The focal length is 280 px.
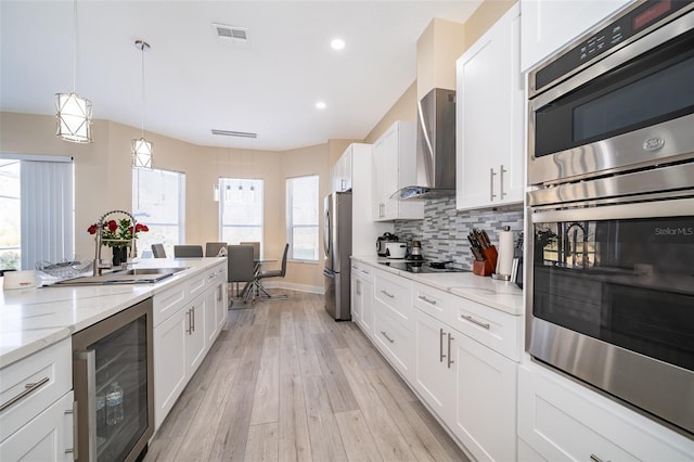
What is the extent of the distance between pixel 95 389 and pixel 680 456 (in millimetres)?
1754

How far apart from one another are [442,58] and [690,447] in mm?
2615

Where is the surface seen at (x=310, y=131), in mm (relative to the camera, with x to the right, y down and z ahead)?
(-642, -1754, 5023)

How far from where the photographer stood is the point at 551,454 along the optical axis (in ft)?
3.16

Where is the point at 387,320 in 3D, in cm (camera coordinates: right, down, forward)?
(36, 79, 251)

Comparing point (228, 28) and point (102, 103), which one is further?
point (102, 103)

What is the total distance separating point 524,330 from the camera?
42.6 inches

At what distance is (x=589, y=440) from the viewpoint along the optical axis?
2.79 ft

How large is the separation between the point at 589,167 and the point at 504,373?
0.85m

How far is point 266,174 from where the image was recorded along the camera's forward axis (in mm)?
6086

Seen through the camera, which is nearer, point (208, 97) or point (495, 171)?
point (495, 171)

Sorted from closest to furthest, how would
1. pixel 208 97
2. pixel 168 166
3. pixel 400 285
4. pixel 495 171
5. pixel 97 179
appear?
pixel 495 171
pixel 400 285
pixel 208 97
pixel 97 179
pixel 168 166

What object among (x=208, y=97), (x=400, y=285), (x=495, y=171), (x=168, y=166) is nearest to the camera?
(x=495, y=171)

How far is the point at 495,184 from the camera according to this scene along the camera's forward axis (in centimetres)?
160

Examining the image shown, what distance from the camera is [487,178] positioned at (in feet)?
5.45

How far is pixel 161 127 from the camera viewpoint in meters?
4.83

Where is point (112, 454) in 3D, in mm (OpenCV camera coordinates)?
(-972, 927, 1176)

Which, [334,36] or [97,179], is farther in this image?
[97,179]

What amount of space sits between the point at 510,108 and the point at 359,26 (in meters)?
1.67

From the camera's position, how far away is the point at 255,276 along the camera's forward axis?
4.83 meters

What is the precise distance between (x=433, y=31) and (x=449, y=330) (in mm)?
2384

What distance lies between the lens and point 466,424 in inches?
55.1

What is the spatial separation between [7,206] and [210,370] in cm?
451
